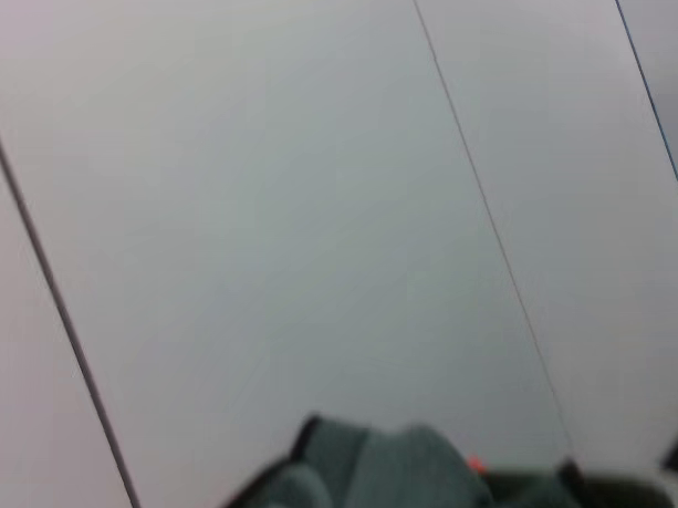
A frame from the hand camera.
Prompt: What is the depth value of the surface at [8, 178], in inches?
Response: Approx. 12.9 in.

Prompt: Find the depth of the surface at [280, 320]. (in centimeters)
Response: Approx. 42.1 cm.

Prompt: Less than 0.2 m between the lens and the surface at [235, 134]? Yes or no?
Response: No.

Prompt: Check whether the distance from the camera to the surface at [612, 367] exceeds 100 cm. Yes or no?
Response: No.

